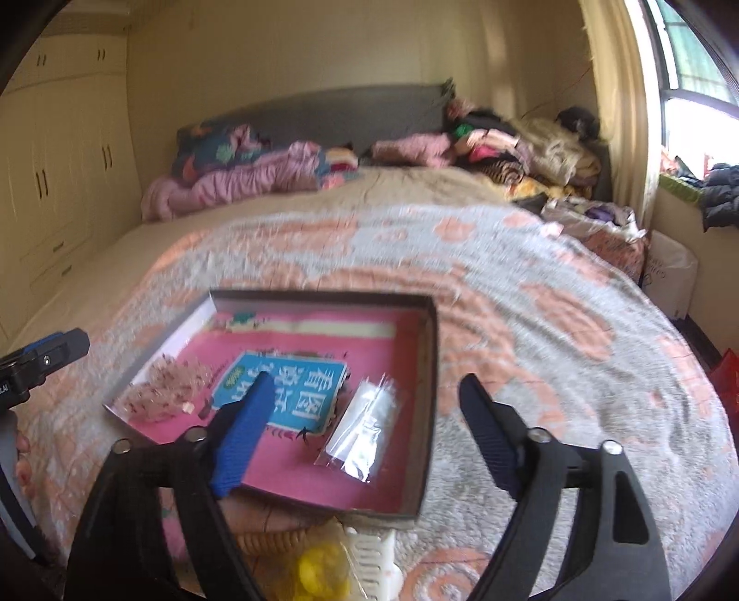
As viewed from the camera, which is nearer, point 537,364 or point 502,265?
point 537,364

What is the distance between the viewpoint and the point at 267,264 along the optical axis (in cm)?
49.0

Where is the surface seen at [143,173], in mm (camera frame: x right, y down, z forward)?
(-2174, -1266, 1892)

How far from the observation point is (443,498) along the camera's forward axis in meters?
0.150

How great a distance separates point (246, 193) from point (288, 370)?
1177 millimetres

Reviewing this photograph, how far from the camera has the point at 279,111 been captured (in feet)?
5.313

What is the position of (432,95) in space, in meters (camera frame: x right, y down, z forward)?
(0.448, -1.418, 1.524)

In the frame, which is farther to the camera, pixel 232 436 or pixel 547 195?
pixel 547 195

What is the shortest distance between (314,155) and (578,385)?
1.201 meters

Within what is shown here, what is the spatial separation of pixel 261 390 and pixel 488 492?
6.24 inches

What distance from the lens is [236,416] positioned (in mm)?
82

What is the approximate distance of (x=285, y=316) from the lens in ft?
1.114

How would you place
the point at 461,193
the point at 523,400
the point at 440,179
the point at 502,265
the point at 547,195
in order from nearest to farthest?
the point at 523,400 → the point at 502,265 → the point at 461,193 → the point at 440,179 → the point at 547,195

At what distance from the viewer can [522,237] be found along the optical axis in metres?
0.513

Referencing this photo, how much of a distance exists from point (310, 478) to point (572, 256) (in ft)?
1.792

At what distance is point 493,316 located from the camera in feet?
1.014

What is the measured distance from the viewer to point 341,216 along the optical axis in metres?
0.664
